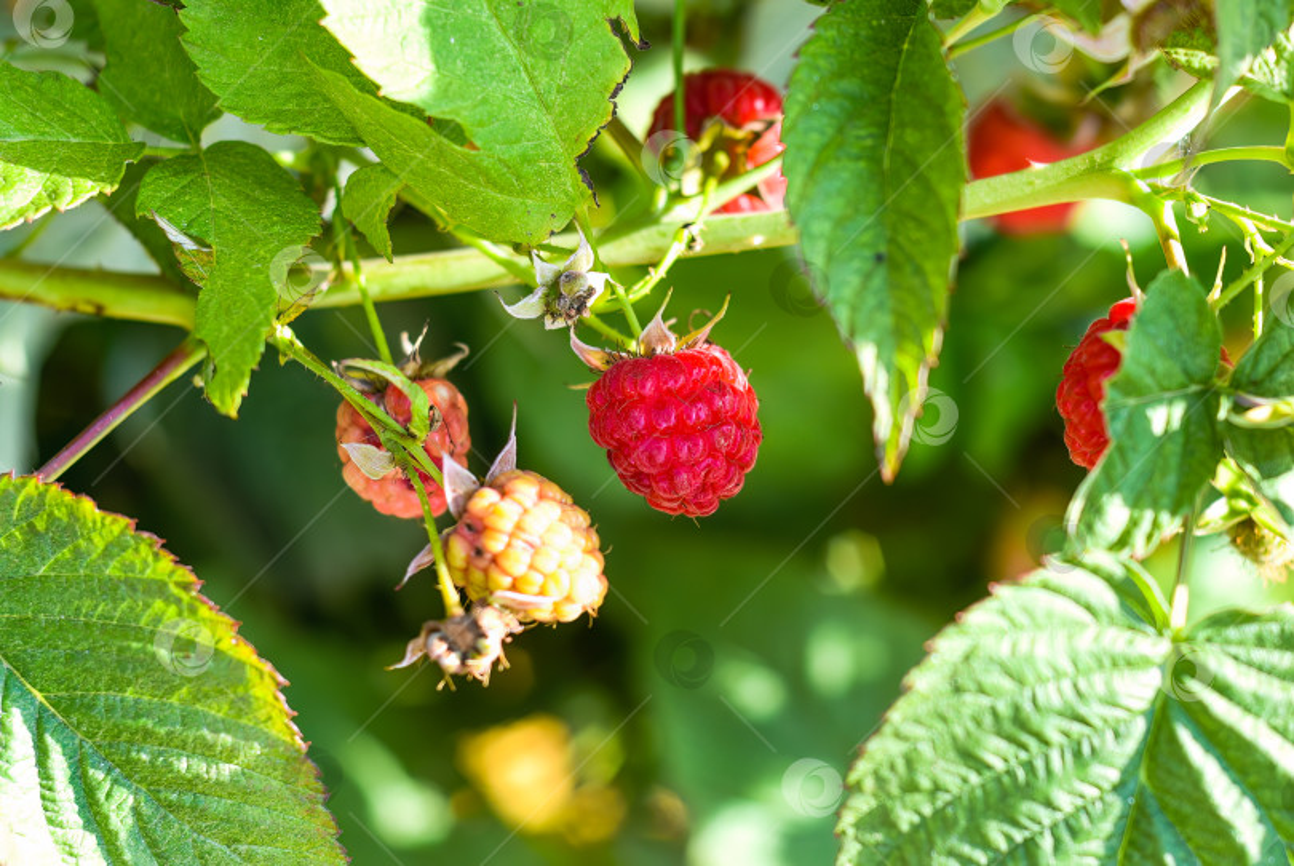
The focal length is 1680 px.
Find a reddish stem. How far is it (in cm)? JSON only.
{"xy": [125, 408], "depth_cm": 21.4}
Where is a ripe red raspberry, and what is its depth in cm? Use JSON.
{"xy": [676, 425], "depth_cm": 20.9}
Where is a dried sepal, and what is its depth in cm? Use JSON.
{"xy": [464, 643], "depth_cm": 19.2}
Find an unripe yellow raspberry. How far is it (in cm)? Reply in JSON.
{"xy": [527, 550], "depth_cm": 19.5}
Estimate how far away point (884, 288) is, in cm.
17.7
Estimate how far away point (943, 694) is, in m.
0.198
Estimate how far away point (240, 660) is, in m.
0.205
